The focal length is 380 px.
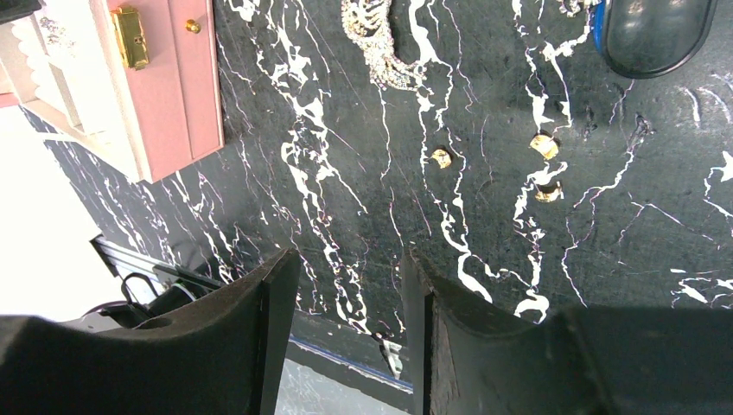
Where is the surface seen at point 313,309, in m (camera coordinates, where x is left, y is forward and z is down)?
(0.062, 0.432, 0.113)

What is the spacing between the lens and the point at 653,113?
171 mm

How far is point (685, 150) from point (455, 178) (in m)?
0.116

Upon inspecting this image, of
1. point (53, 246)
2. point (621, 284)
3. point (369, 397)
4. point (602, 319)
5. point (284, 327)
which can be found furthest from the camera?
point (53, 246)

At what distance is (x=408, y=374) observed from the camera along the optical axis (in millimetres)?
400

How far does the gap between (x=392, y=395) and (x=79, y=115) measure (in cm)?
42.1

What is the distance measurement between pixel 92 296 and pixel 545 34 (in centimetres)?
92.3

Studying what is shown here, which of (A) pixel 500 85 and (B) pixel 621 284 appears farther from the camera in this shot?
(B) pixel 621 284

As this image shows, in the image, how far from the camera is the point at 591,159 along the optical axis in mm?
195

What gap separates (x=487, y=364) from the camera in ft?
0.162

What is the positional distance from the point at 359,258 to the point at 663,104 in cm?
24.1

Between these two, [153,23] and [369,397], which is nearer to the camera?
[153,23]

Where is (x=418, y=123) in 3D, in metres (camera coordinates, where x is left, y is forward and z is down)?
(-0.033, 0.237, -0.056)

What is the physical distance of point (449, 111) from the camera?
222mm

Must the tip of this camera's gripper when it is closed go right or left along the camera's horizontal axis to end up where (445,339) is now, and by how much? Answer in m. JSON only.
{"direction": "right", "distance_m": 0.022}

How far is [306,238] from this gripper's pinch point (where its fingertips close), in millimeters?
223

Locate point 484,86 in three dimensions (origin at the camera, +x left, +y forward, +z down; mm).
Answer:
(-64, 205, -68)

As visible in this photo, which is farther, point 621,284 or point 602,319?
point 621,284

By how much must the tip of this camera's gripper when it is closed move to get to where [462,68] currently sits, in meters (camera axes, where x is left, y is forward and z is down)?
(-0.060, 0.056, -0.096)

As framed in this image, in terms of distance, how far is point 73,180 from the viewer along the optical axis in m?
0.642

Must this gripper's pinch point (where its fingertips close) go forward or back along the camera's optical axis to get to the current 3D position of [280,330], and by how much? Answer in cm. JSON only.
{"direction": "back", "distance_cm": 3.4}

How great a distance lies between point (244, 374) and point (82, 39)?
0.881 ft

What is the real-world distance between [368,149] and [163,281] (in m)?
0.543

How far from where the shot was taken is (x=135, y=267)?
71.6 cm

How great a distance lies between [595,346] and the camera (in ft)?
0.105

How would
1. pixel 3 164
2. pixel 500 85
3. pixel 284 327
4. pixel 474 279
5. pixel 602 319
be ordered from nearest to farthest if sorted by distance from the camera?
pixel 602 319
pixel 284 327
pixel 500 85
pixel 474 279
pixel 3 164

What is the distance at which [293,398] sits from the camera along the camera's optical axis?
2.072ft
